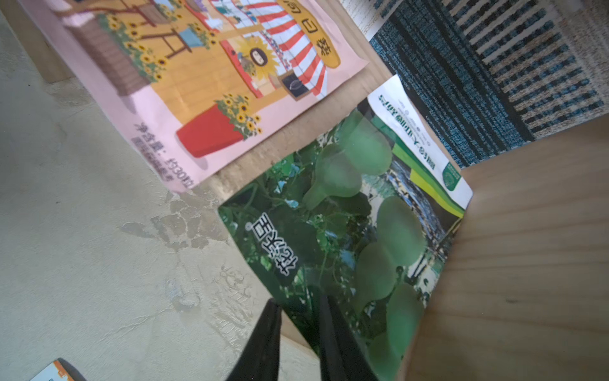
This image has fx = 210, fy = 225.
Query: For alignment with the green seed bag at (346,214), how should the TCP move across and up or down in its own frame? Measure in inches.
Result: Right by 1.0 in, then up by 0.8 in.
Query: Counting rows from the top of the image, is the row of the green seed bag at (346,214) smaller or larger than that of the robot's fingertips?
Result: Smaller.
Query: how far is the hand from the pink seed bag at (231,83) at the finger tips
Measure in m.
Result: 0.111 m.
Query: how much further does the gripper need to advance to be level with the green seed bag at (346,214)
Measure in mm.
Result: 41 mm.
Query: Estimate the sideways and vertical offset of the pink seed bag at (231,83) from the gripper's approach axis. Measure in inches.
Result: Left by 1.5 in, then up by 3.3 in.
